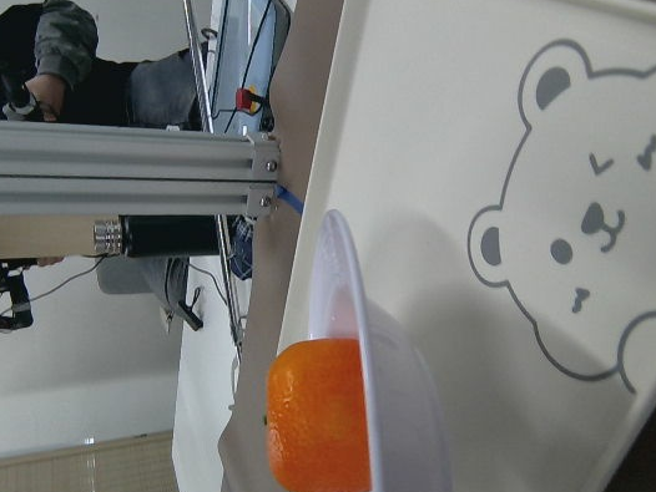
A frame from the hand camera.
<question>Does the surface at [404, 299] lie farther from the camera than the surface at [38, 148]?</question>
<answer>no</answer>
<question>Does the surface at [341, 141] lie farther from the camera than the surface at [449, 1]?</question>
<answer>yes</answer>
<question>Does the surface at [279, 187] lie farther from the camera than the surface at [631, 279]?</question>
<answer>yes</answer>
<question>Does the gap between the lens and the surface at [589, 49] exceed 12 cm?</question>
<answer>yes</answer>
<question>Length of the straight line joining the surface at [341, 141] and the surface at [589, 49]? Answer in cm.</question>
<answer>19.1</answer>
